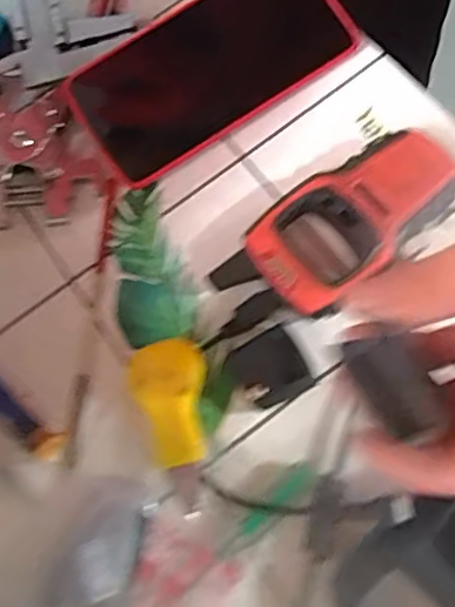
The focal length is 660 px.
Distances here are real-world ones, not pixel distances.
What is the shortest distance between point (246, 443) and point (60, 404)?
96 mm

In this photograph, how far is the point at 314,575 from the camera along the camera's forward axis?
316 millimetres

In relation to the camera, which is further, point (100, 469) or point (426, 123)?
point (426, 123)

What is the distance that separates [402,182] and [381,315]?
0.158 metres

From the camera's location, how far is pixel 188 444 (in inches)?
12.58

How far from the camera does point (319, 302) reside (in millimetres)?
331

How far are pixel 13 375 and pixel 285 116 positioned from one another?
0.686 feet

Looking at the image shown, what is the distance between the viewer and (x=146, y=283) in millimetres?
357

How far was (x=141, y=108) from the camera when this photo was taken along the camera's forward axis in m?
0.605

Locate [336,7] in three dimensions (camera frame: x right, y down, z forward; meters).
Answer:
(0.064, -0.171, 0.368)

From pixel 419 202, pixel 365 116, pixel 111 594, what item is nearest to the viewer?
pixel 111 594

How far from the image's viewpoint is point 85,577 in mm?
310

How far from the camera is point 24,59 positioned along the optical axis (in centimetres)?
36.7

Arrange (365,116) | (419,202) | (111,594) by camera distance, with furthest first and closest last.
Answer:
(365,116)
(419,202)
(111,594)

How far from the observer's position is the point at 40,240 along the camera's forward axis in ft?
1.185

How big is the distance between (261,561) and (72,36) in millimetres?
299

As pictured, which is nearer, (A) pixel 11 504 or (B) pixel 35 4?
(A) pixel 11 504

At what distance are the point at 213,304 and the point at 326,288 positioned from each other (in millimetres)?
60

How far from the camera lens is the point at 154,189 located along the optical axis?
36.8 centimetres

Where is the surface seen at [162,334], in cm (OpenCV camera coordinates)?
(-3.5, 1.5, 35.0)

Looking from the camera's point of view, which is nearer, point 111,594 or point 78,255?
point 111,594

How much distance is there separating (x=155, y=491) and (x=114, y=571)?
40mm

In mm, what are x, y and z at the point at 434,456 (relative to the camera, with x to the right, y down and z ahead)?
(55, 40, 193)
